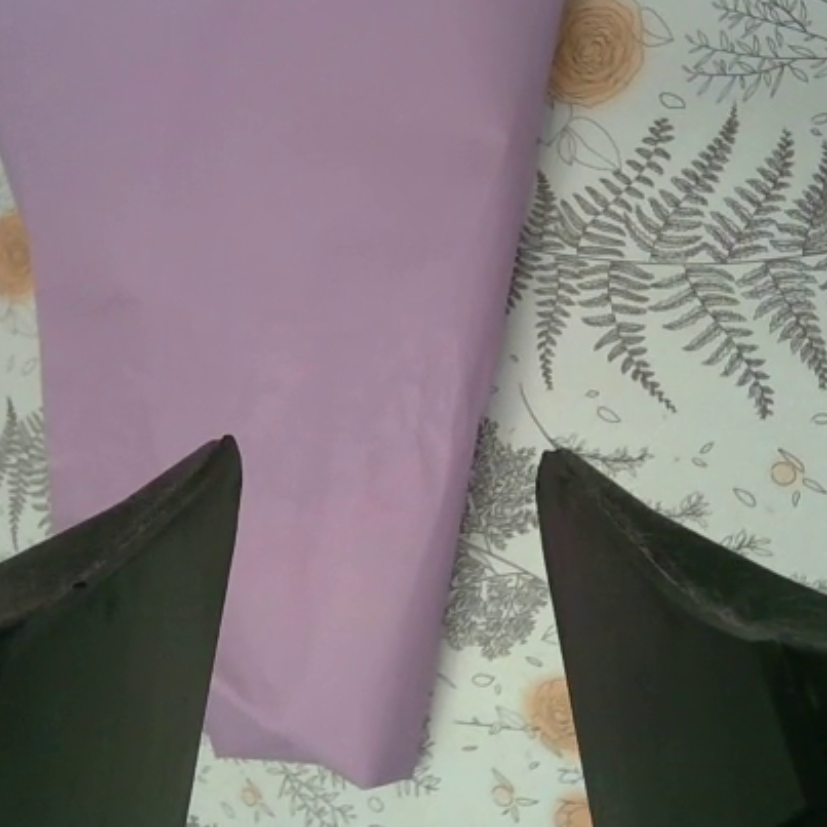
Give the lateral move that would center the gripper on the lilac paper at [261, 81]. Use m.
0.049 m to the left
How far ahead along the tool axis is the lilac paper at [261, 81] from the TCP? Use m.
about 0.187 m
